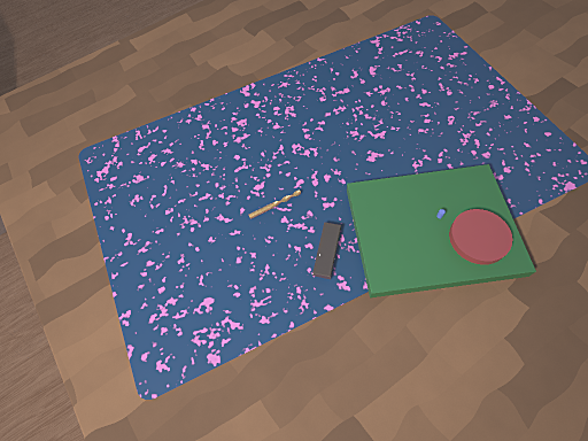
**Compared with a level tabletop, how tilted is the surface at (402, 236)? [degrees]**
0 degrees

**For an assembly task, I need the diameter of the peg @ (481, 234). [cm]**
5 cm

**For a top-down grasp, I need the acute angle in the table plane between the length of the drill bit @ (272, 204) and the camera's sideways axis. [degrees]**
28 degrees

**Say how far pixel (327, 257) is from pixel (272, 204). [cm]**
8 cm

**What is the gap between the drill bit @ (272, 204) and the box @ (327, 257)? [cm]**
4 cm

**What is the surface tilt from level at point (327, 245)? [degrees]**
0 degrees

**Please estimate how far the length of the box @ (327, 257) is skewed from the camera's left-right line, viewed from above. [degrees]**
76 degrees

